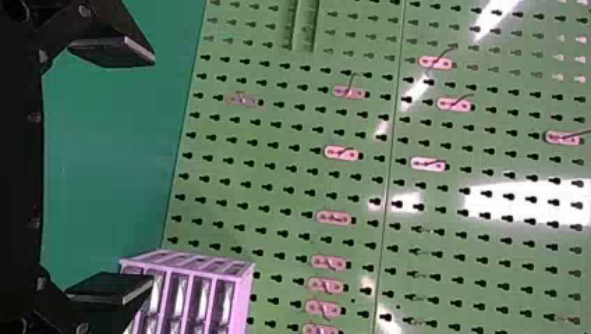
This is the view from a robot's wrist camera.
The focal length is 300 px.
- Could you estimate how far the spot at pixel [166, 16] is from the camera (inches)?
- ~22.9 inches.
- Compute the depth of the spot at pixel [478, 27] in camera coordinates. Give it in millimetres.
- ~732 millimetres.
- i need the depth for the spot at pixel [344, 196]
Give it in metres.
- ~0.692 metres.
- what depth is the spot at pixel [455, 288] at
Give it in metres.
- ~0.661 metres.
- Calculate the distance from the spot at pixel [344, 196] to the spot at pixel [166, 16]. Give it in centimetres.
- ~52.6 centimetres.
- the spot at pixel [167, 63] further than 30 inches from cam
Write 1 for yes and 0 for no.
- 0
